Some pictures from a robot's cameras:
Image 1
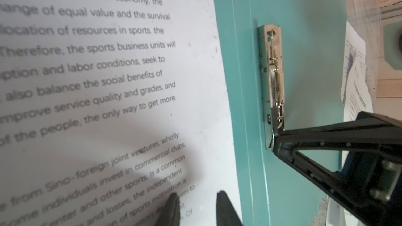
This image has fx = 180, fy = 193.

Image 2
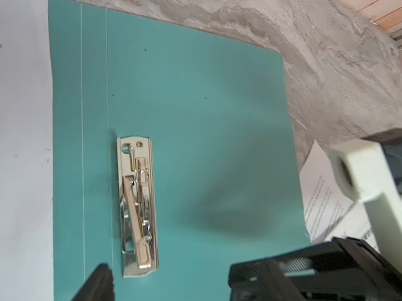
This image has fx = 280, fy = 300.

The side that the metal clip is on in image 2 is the left.
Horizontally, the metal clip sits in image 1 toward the right.
